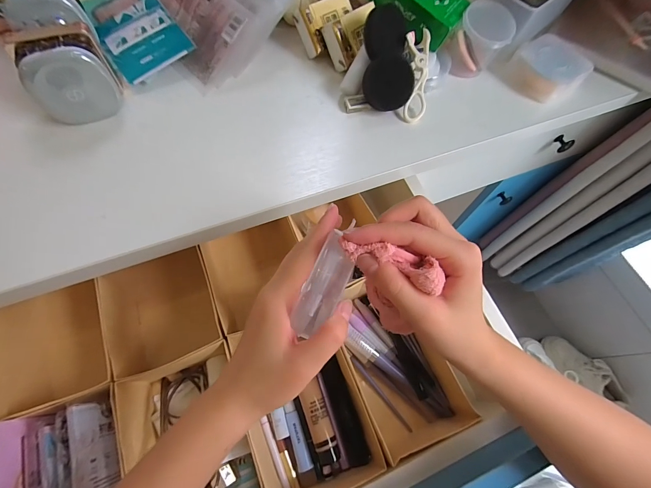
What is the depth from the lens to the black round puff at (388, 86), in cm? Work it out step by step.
Opposite edges: (388, 55), (388, 111)
True size across the line of sight ≈ 6.5 cm
Size in pixels = 111 - 55 = 56 px
Focal length ≈ 320 px
Depth = focal length · true size / size in pixels = 320 · 6.5 / 56 = 37.1 cm
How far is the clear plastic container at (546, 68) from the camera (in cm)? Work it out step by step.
Opposite edges: (569, 43), (524, 95)
True size across the line of sight ≈ 9.2 cm
Size in pixels = √((569 - 524)² + (95 - 43)²) = 69 px
Depth = focal length · true size / size in pixels = 320 · 9.2 / 69 = 42.7 cm
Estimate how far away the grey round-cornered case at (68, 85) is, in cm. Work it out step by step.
Opposite edges: (19, 79), (115, 79)
True size across the line of sight ≈ 9.8 cm
Size in pixels = 115 - 19 = 96 px
Depth = focal length · true size / size in pixels = 320 · 9.8 / 96 = 32.7 cm
